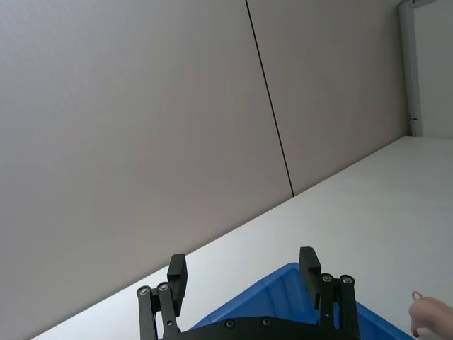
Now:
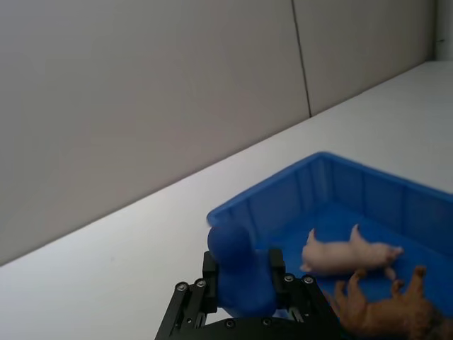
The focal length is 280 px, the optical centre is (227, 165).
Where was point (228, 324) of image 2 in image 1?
on the gripper
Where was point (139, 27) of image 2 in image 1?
[119, 125]
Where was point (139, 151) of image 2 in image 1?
[116, 243]
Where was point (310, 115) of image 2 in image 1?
[292, 194]
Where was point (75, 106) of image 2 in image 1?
[50, 203]
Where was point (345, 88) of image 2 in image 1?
[326, 166]
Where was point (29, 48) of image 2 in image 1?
[7, 152]
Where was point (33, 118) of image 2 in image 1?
[5, 218]
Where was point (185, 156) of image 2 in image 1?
[163, 245]
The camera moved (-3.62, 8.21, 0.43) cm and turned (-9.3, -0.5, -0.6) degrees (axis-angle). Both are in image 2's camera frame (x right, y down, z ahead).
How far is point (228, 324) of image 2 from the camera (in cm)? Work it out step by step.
Match in image 1: it moves with the camera, so can't triangulate
Depth by eye ≈ 12.8 cm
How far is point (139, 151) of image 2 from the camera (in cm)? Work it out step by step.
Match in image 1: (116, 243)
Lens distortion: small
Without the rotation = (116, 243) rotated by (9.3, 0.5, 0.6) degrees = (122, 194)
Shift in y = 194 − 151 = 43 px
Pixels from centre = 194 − 165 = 29 px
Depth = (focal length × move down − pixels from centre × move ahead) / shift = (280 × 8.21 − 29 × 0.43) / 43 = (2298.8 − 12.47) / 43 = 2286.33 / 43 = 53.2 cm
